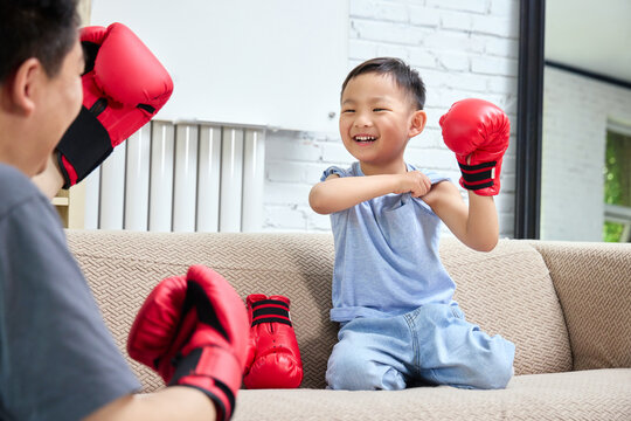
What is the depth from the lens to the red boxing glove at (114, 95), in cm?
113.2
